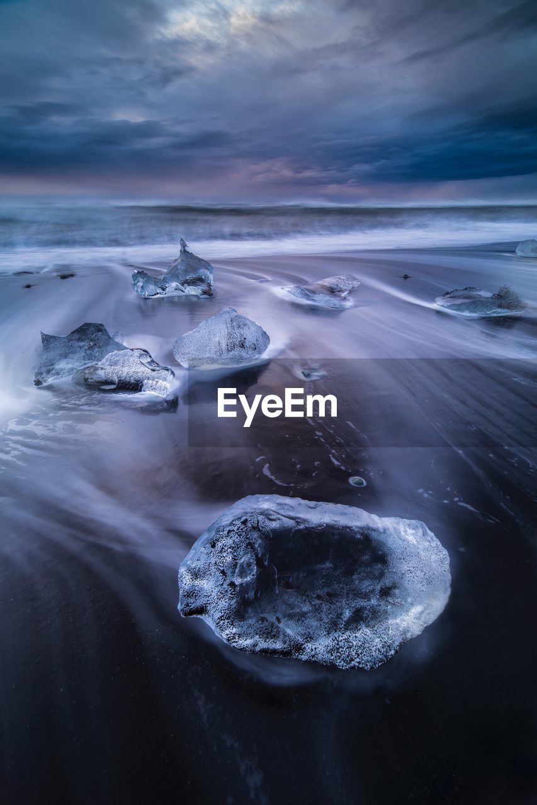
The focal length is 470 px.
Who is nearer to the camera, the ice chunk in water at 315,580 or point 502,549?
the ice chunk in water at 315,580
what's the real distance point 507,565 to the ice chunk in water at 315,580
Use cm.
45.4 cm
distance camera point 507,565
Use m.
1.046 m
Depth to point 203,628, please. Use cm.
93.4 cm
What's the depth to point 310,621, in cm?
89.9 cm
